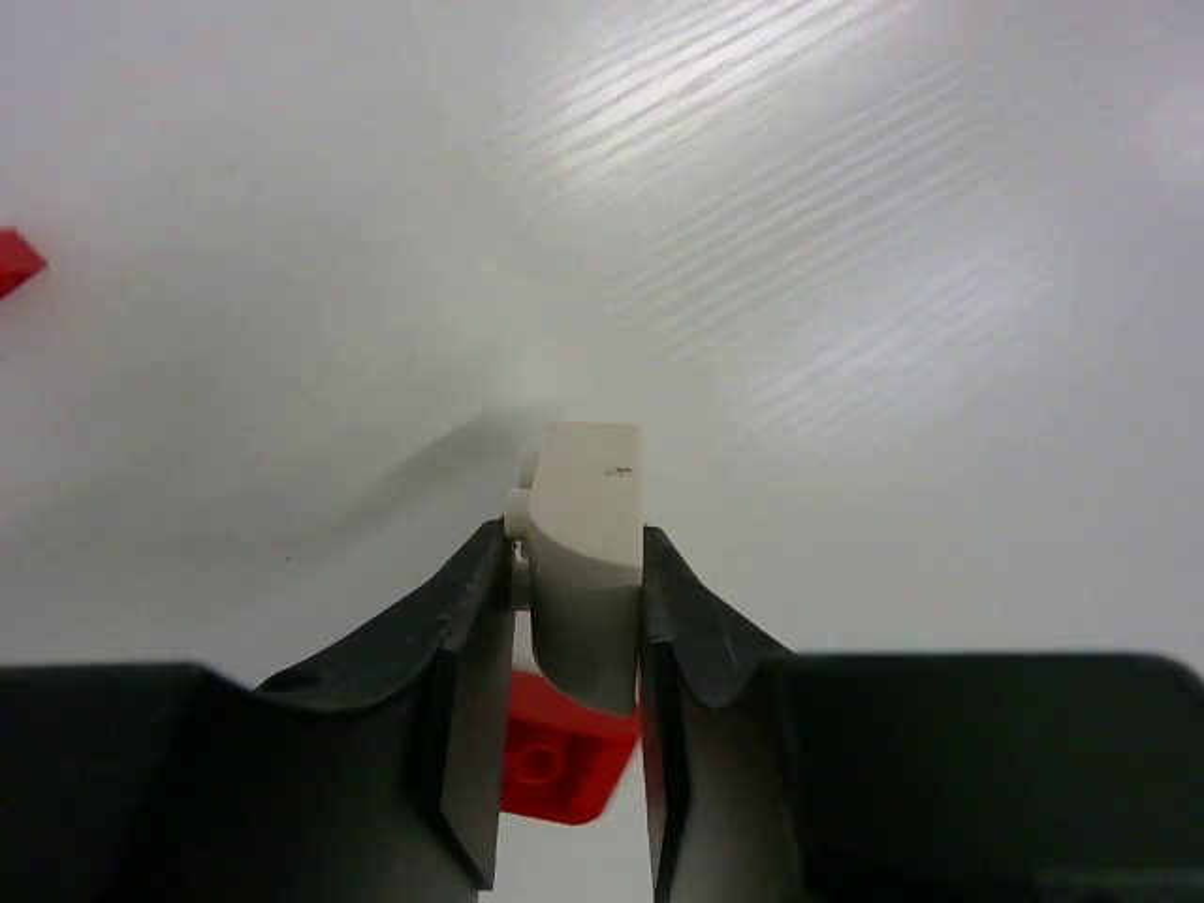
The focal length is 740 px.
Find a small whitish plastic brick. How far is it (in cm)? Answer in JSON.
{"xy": [591, 505], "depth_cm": 12.6}
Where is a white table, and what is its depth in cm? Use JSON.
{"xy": [847, 283], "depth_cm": 18.7}
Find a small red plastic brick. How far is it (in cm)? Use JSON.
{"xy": [561, 757], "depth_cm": 18.9}
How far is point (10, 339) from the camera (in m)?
0.159
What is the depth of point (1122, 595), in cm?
23.6
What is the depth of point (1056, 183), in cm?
18.8
